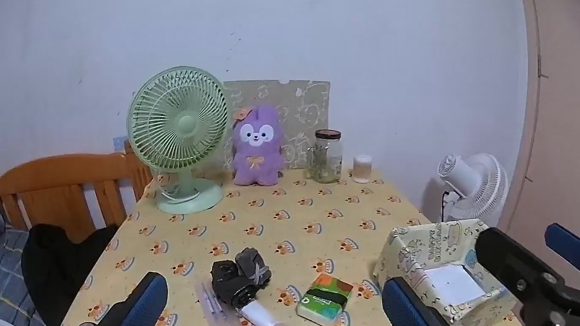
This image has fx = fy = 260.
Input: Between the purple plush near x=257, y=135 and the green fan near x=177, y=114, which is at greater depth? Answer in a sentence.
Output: Between the purple plush near x=257, y=135 and the green fan near x=177, y=114, the one lying at greater depth is the purple plush.
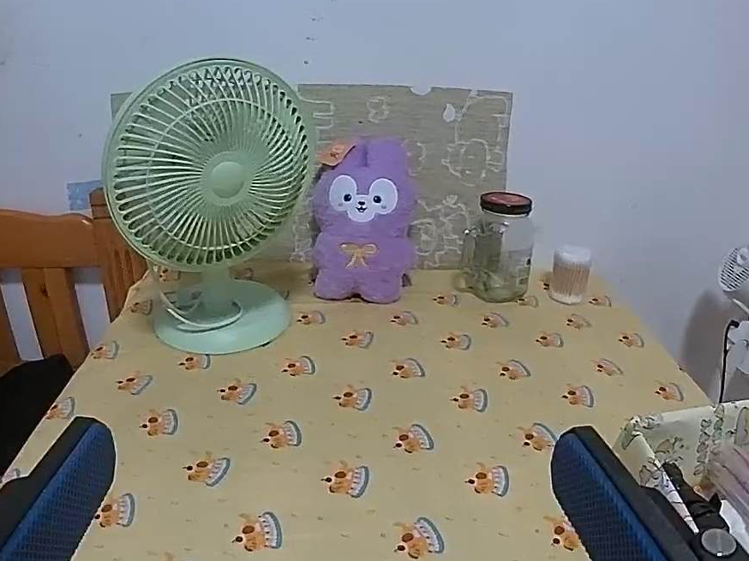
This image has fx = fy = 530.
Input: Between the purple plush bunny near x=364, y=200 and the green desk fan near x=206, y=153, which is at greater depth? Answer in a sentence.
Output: Between the purple plush bunny near x=364, y=200 and the green desk fan near x=206, y=153, the one lying at greater depth is the purple plush bunny.
